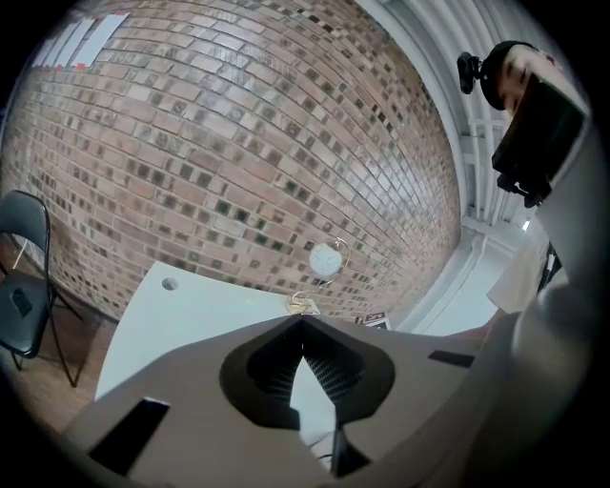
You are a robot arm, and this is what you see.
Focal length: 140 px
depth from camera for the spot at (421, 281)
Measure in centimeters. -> 170.0cm
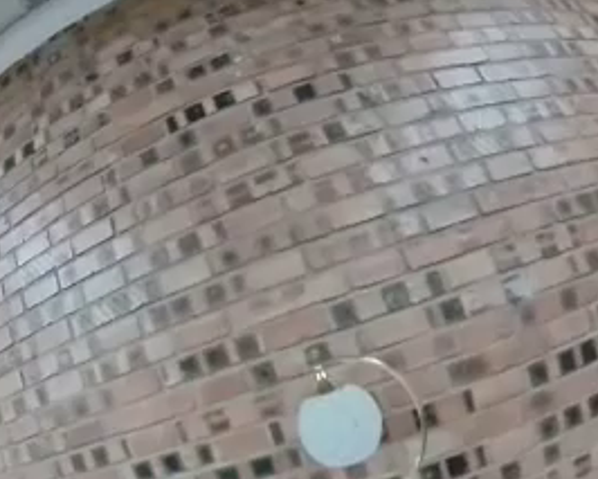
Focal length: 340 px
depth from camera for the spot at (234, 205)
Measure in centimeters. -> 73.2cm
